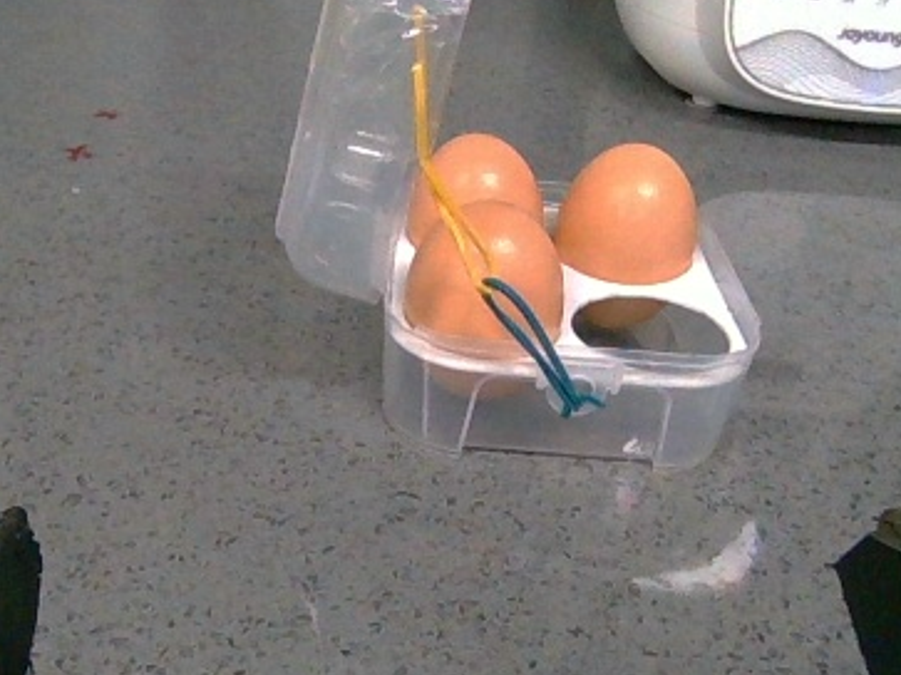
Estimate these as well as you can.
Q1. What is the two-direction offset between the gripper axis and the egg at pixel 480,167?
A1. 28 millimetres right, 31 millimetres down

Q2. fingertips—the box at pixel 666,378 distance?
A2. 161 millimetres

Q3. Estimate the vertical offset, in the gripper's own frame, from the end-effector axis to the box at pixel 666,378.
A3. 63 millimetres down

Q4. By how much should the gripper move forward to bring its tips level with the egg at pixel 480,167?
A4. 196 millimetres

